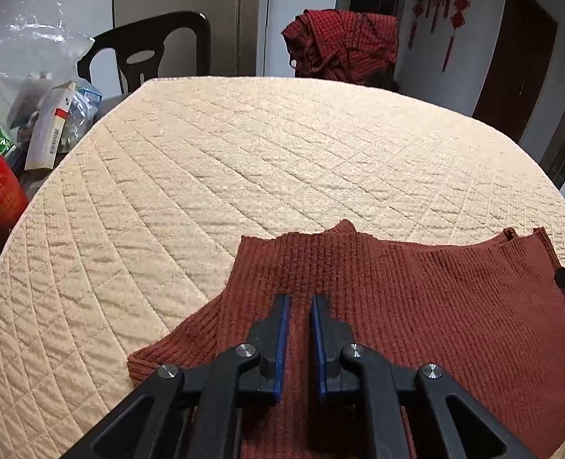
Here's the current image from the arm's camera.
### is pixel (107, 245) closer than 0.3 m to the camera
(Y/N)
Y

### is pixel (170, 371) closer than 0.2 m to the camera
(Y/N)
Y

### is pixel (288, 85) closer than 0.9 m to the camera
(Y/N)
Y

